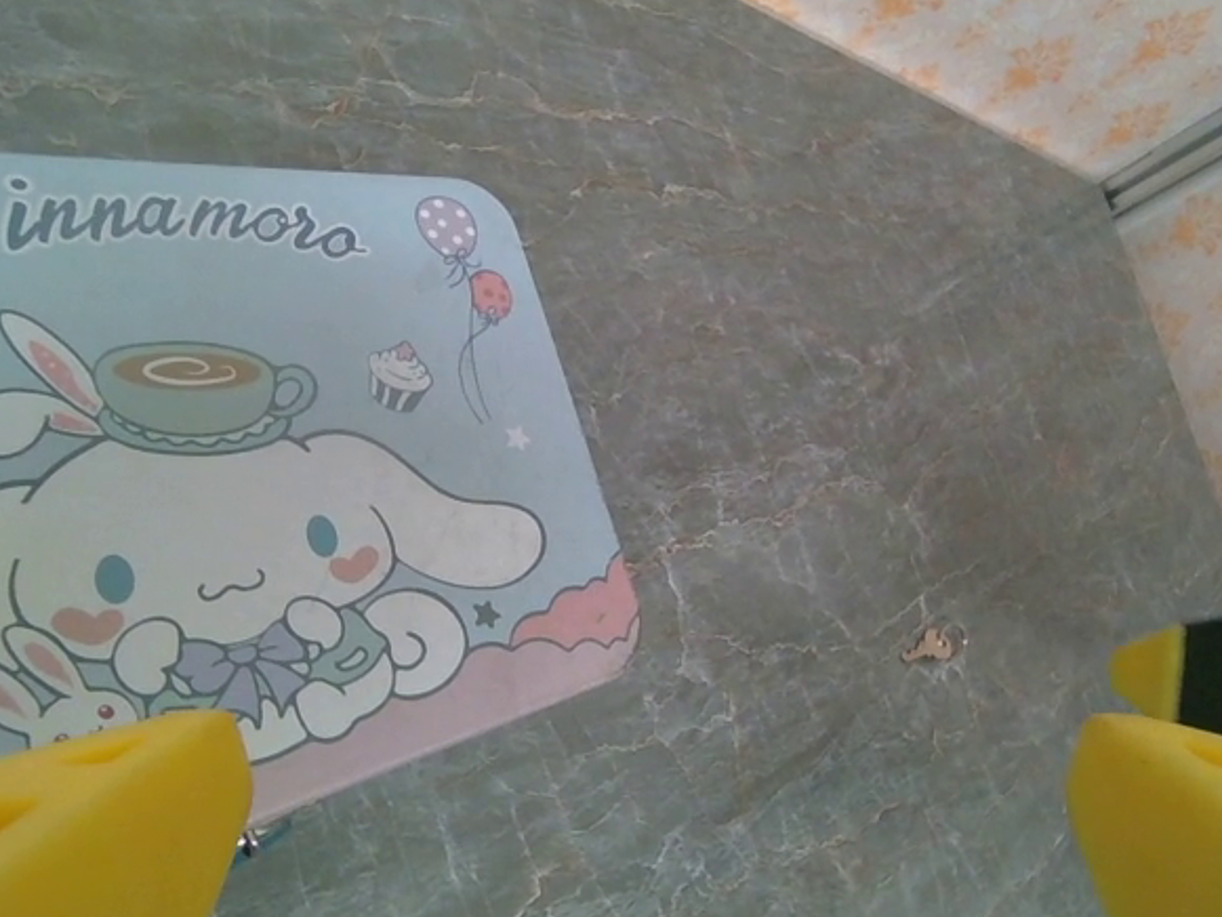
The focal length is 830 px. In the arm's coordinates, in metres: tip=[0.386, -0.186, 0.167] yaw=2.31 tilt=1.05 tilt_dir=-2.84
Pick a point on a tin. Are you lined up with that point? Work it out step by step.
Tin: pixel (299, 465)
Going straight down, the gripper lands at: (403, 788)
Gap right in the image ≈ -0.030 m
Gap up in the image ≈ 0.058 m
Image right, in the arm's axes = (cos(yaw), sin(yaw)) = (cos(2.31), sin(2.31)) = (-0.674, 0.739)
Image up, in the arm's axes = (-sin(yaw), cos(yaw)) = (-0.739, -0.674)
Move = gap right × image right + gap up × image up = -0.030 × (-0.674, 0.739) + 0.058 × (-0.739, -0.674) = (-0.023, -0.061) m
New position = tip + move = (0.386, -0.186) + (-0.023, -0.061) = (0.363, -0.247) m
Length of the move = √((-0.023)² + (-0.061)²) = 0.065 m
Lined up (within 0.02 m)? 0.065 ≥ 0.02, so no
